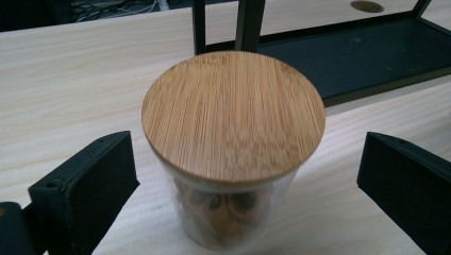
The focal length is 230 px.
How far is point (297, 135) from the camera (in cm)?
7.5
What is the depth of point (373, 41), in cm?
25.6
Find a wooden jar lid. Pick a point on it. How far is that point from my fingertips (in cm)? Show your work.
Where the fingertips would meet: at (245, 142), depth ≈ 11.4 cm
Wooden jar lid: at (234, 118), depth ≈ 8.0 cm
Forward = object depth − fingertip depth = 8.0 − 11.4 = -3.4 cm
Right of the fingertips ≈ -0.6 cm
Down from the fingertips ≈ -1.1 cm
Total distance = √(forward² + right² + down²) = √((-3.4)² + (-0.6)² + (-1.1)²) = 3.6 cm
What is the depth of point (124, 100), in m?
0.21
